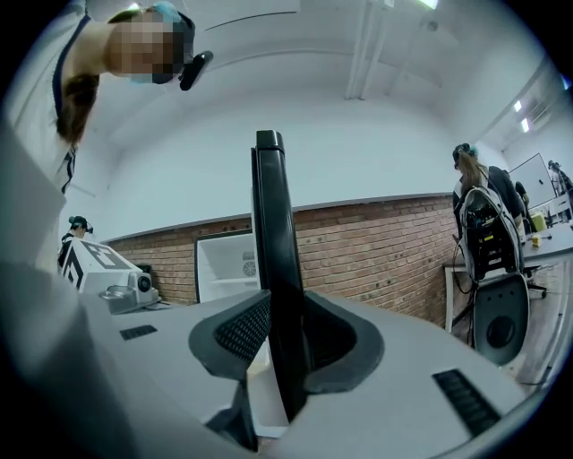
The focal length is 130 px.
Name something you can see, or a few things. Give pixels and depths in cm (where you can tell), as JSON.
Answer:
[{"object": "bystander", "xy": [507, 190]}, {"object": "brick wall", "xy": [376, 251], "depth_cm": 93.4}]

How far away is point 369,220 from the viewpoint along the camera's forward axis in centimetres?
99.2

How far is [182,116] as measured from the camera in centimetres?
132.9

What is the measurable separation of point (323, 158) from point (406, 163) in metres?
0.822

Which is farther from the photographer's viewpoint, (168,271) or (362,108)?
(362,108)

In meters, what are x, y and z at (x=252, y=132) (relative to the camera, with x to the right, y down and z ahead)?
(-0.331, -0.886, 1.110)

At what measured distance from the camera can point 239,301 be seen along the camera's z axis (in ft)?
0.272

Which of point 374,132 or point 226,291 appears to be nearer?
point 226,291

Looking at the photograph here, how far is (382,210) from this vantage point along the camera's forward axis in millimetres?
1004

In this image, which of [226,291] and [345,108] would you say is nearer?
[226,291]

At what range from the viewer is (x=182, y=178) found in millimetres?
1047

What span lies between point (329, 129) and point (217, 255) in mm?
1368

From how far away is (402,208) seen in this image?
99.7cm

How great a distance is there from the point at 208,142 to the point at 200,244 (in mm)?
1134

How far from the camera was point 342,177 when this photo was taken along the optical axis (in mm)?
951

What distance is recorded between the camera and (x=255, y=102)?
123.6cm

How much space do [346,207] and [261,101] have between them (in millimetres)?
1518

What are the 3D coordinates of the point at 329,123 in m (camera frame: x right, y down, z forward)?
(0.403, -0.990, 1.092)
